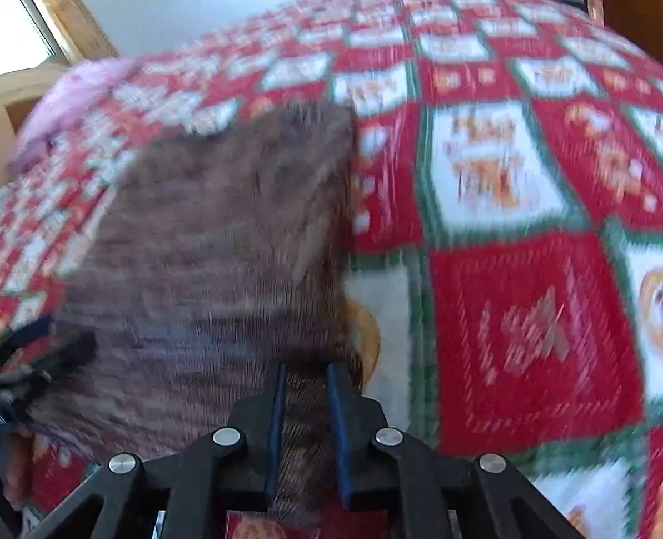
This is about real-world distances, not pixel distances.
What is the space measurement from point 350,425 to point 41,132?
138.7cm

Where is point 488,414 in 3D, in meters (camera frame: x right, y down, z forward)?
(0.059, 0.052, 0.108)

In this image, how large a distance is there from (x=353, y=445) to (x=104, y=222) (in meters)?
0.24

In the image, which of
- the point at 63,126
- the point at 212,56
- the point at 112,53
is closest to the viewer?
the point at 212,56

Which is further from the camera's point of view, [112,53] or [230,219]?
[112,53]

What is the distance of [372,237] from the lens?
174mm

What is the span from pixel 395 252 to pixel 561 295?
82mm

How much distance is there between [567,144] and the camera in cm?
17.3

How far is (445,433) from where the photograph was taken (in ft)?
0.36

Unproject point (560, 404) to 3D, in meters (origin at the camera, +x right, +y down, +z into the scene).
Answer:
(0.086, 0.048, 0.098)

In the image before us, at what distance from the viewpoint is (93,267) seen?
0.19 m

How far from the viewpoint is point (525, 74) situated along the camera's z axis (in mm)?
239

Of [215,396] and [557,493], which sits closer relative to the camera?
[557,493]

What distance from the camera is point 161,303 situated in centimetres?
15.4

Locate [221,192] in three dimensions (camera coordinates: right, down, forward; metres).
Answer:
(-0.066, -0.047, 0.195)

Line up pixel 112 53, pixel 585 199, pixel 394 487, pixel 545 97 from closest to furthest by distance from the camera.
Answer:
pixel 394 487
pixel 585 199
pixel 545 97
pixel 112 53

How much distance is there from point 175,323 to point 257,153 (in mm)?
124

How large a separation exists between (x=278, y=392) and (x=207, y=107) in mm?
395

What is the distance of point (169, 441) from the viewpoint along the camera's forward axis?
12.0cm

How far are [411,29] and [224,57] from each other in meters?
0.40

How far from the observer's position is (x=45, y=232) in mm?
368

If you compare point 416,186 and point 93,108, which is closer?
point 416,186

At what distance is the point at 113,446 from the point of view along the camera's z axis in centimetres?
12.4
